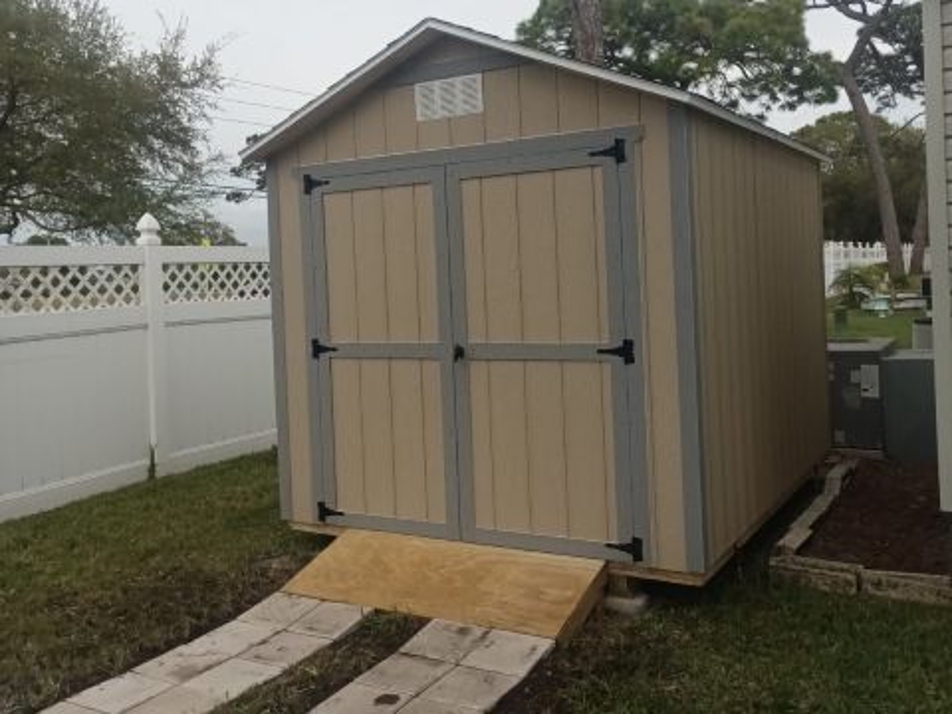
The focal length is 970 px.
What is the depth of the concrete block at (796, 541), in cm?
439.8
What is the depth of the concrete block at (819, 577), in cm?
410.5
